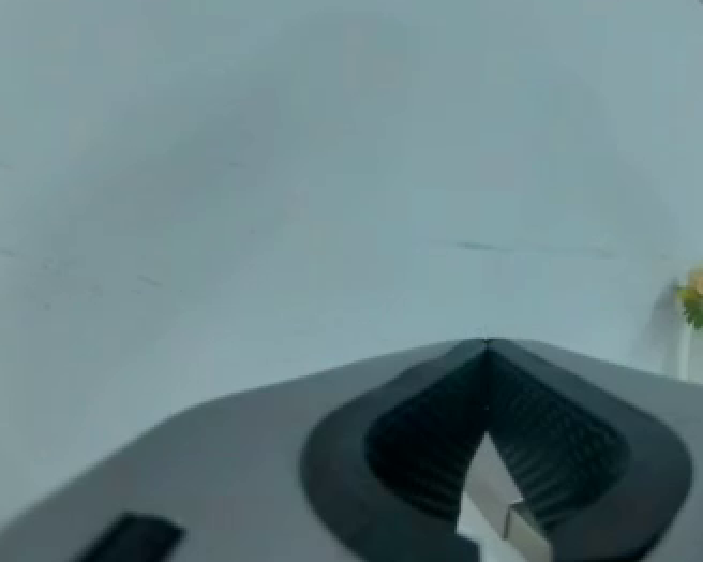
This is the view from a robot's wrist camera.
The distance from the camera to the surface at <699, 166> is 45.7 cm.
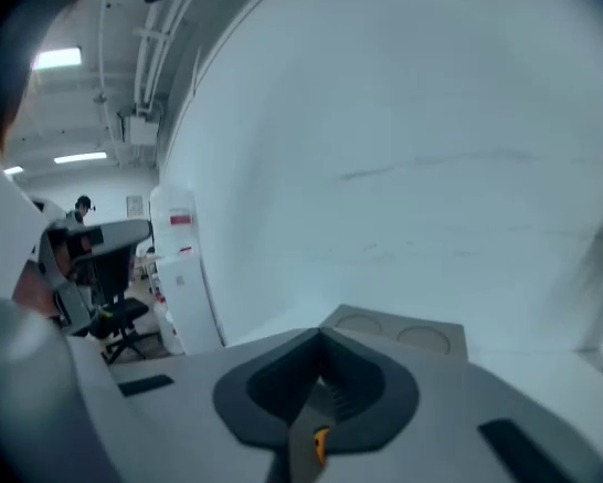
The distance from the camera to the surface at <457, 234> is 17.8 cm.
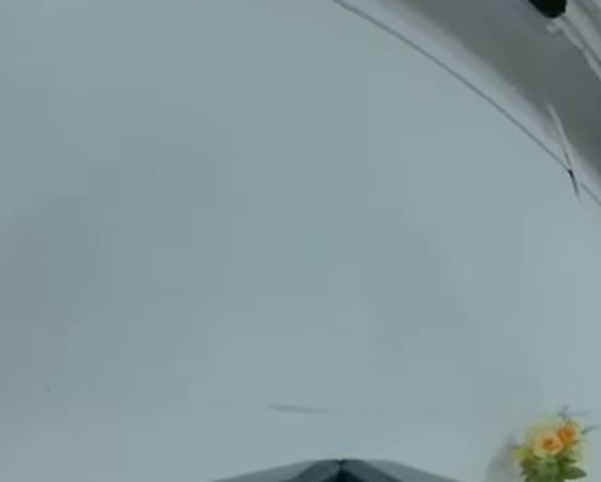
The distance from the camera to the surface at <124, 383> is 34.1 cm.
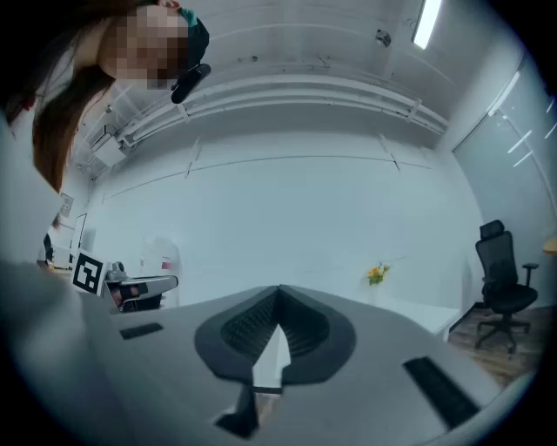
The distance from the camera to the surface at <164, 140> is 153.4 cm.
